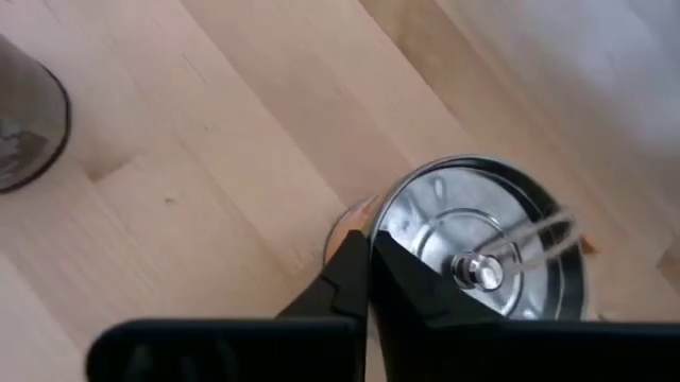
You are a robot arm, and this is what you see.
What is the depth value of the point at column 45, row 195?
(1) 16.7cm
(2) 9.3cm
(1)
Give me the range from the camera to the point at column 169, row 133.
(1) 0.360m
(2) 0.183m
(2)
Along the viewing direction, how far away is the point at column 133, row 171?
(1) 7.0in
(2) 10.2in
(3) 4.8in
(1)
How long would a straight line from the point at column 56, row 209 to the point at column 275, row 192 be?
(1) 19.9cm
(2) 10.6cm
(2)
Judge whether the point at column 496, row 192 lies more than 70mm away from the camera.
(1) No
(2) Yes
(2)
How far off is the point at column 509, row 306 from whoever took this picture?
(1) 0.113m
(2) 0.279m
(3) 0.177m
(1)
